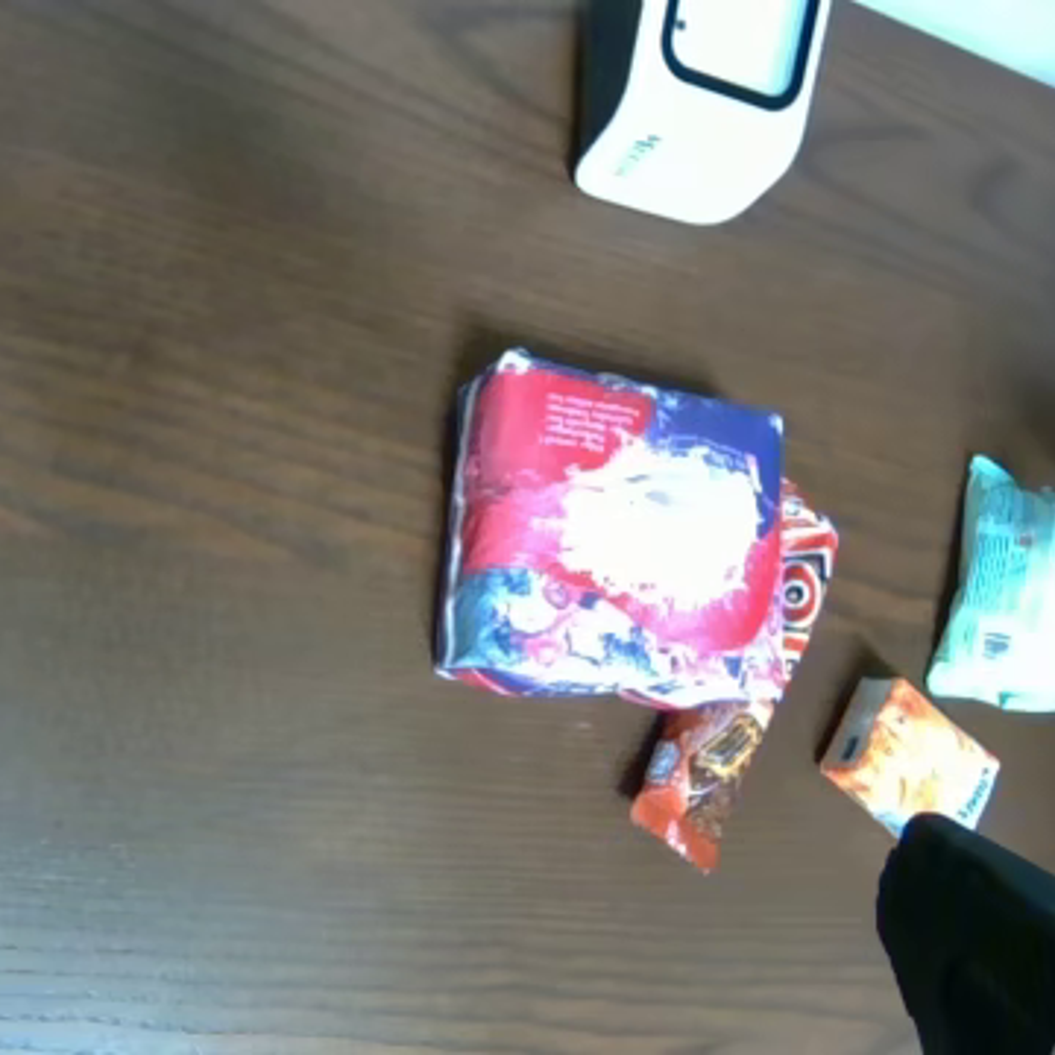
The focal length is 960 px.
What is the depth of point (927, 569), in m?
0.48
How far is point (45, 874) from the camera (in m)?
0.32
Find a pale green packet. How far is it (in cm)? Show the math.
Pixel: (1006, 649)
Edge pixels: (1005, 706), (1048, 494)
Size in the image = sqrt((1048 - 1005)^2 + (706 - 494)^2) = 216 px
Physical size: about 10.7 cm
Depth = focal length * physical size / size in the image = 960 * 10.7 / 216 = 47.6 cm
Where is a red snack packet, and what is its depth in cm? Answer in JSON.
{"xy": [713, 734], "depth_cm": 38.8}
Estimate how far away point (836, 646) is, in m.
0.45
